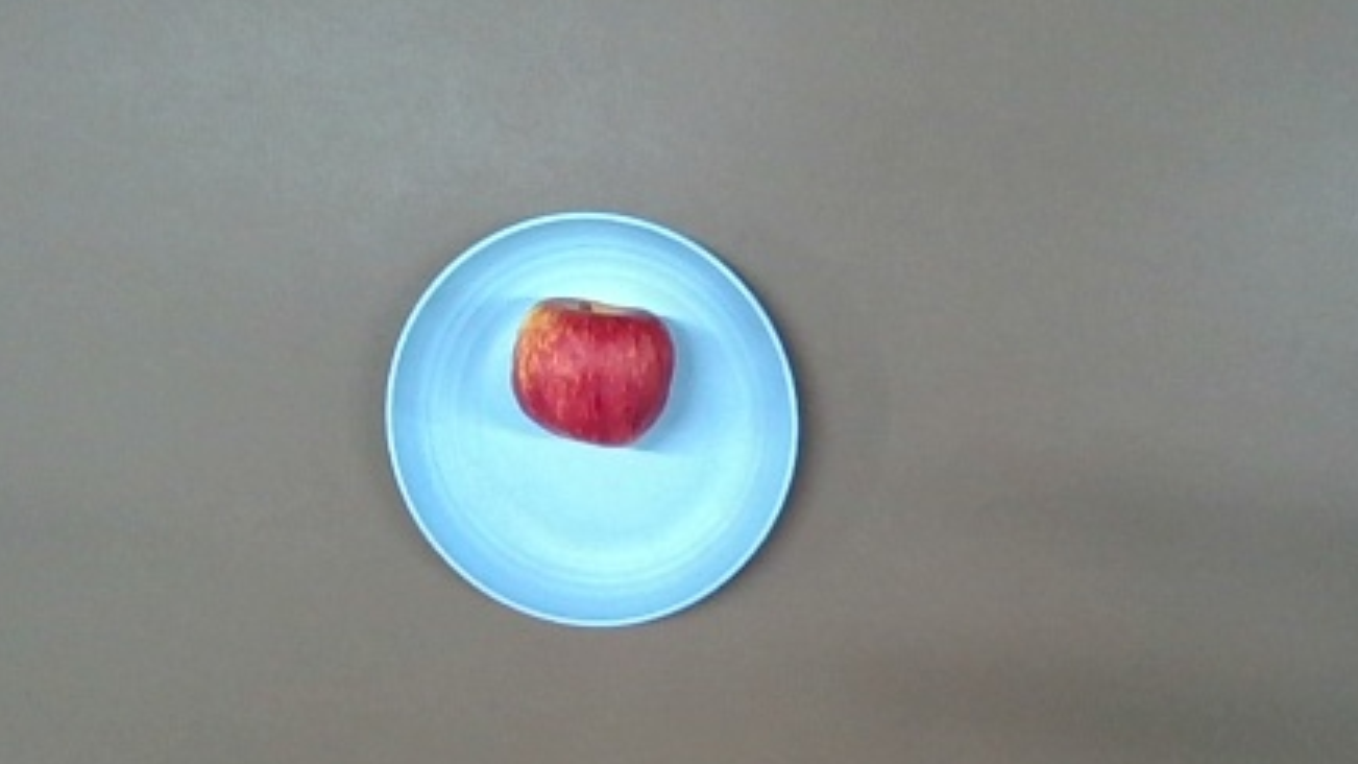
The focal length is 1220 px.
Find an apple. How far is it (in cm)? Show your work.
Location: (592, 361)
Opposite edges: (515, 356), (669, 386)
Size in the image = sqrt((669 - 515)^2 + (386 - 356)^2) = 157 px
True size ≈ 6.8 cm
Distance from the camera = focal length * true size / size in the image = 1220 * 6.8 / 157 = 52.8 cm
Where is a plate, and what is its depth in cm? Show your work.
Location: (577, 533)
Opposite edges: (386, 419), (796, 419)
Size in the image = 796 - 386 = 410 px
True size ≈ 19.9 cm
Distance from the camera = focal length * true size / size in the image = 1220 * 19.9 / 410 = 59.2 cm
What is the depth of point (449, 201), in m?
0.586
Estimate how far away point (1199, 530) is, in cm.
61.4
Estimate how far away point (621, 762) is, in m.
0.648
